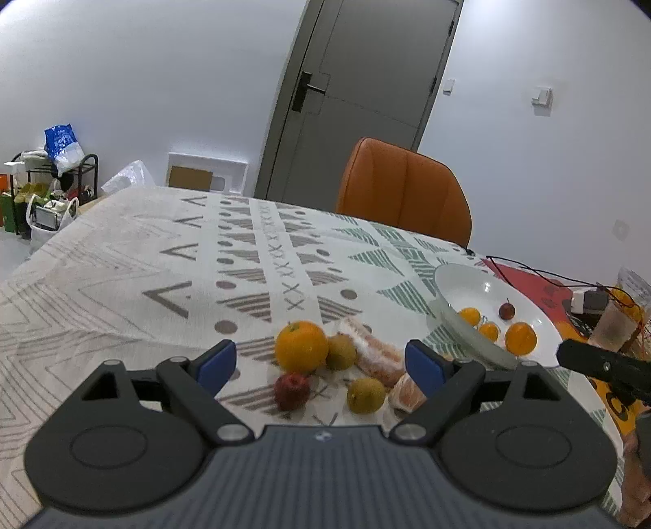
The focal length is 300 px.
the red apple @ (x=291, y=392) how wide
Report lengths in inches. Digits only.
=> 0.9
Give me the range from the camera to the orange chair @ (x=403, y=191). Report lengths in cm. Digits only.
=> 85.0
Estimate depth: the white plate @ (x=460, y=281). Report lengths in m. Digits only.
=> 0.391
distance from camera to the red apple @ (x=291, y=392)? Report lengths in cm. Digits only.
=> 17.8
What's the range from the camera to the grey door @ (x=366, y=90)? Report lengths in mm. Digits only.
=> 1472
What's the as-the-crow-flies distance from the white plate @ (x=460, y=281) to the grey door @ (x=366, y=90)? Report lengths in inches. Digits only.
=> 59.0
